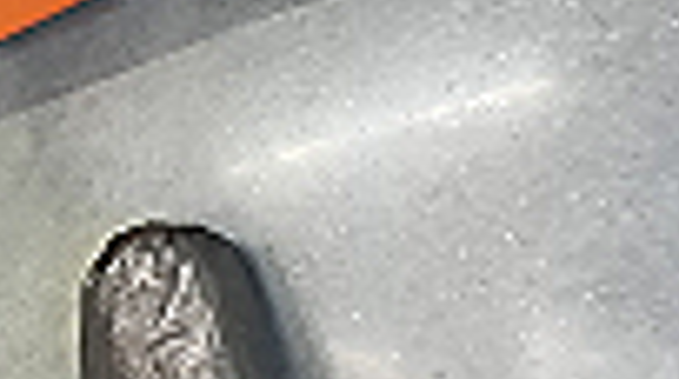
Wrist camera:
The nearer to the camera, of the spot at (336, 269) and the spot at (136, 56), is the spot at (336, 269).
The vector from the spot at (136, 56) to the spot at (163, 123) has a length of 15.9 centimeters.
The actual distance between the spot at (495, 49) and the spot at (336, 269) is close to 38.0 centimeters.
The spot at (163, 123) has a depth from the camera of 106.6 centimeters.
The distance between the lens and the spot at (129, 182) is 108.5 centimeters.
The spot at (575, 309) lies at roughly 76.7 centimeters from the camera.
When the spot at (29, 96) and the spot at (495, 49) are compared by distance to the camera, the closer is the spot at (495, 49).
